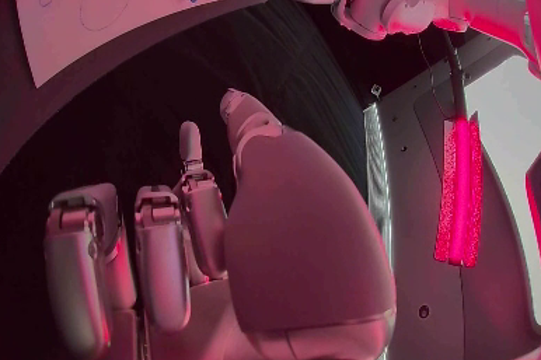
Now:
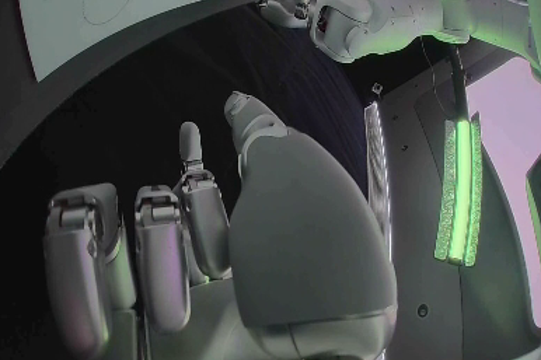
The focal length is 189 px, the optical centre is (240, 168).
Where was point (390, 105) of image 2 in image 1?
[389, 107]
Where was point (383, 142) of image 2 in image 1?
[383, 145]
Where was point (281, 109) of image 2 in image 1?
[279, 112]
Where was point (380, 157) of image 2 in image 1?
[380, 161]
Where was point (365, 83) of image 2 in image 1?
[364, 85]
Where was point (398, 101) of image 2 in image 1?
[397, 102]
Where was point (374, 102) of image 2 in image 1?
[374, 104]
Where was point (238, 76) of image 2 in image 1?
[236, 79]
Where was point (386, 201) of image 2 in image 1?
[386, 202]
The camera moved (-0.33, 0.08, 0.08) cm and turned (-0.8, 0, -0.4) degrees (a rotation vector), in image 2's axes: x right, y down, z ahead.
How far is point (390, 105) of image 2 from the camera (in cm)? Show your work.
Same point in image 1: (389, 107)
Lens distortion: too large to triangulate
Estimated depth ≈ 205.8 cm
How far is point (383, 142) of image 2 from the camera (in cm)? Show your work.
Same point in image 1: (383, 145)
Lens distortion: too large to triangulate
Estimated depth ≈ 185.3 cm
